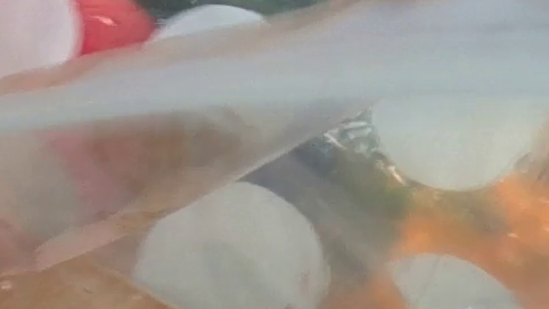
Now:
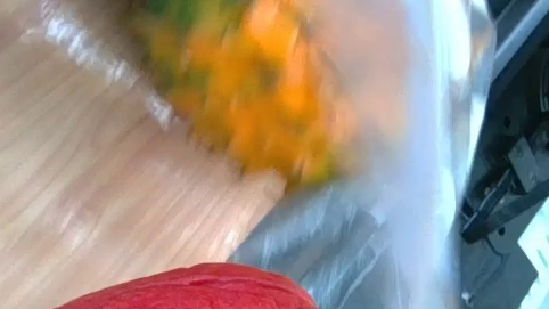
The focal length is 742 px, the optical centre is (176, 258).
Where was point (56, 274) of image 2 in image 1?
out of view
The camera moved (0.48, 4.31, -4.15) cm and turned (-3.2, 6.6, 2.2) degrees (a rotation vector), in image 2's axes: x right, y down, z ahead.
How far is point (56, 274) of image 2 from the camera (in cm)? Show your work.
In image 1: out of view, so can't triangulate
Depth by eye: about 27.2 cm
